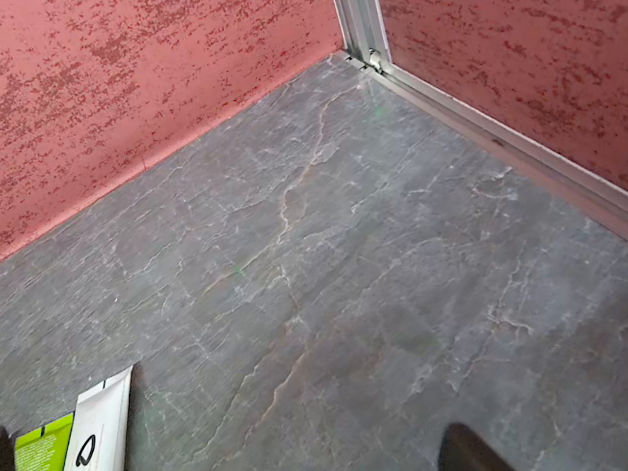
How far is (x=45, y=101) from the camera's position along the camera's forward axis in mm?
413

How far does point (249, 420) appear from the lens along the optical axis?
286mm

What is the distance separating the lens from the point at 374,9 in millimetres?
502

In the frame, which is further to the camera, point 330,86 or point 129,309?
point 330,86

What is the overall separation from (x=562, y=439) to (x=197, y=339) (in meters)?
0.208

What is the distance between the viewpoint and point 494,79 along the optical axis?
42.0 cm

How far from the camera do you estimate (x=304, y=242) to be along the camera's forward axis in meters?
0.358

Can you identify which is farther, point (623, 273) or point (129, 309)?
point (129, 309)

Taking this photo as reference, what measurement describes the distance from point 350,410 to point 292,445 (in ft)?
0.118

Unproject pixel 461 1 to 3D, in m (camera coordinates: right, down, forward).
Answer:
(0.115, -0.178, 0.399)

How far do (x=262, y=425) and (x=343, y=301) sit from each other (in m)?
0.086

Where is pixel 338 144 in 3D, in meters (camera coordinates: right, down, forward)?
(0.018, -0.074, 0.415)

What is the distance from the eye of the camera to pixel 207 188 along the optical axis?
43.1 centimetres

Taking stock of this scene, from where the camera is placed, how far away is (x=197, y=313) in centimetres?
34.4

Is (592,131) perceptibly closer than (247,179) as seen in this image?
Yes

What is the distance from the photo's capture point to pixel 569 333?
273mm

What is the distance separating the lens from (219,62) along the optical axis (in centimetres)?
48.2

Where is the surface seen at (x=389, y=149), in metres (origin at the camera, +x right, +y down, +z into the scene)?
(0.056, -0.065, 0.392)

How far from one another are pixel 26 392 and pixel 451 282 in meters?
0.312

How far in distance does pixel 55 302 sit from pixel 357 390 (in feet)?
0.894

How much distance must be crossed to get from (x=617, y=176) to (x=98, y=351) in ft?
1.273

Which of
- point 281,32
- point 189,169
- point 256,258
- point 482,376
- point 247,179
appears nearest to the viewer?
point 482,376

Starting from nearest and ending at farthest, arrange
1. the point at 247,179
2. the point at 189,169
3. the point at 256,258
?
1. the point at 256,258
2. the point at 247,179
3. the point at 189,169
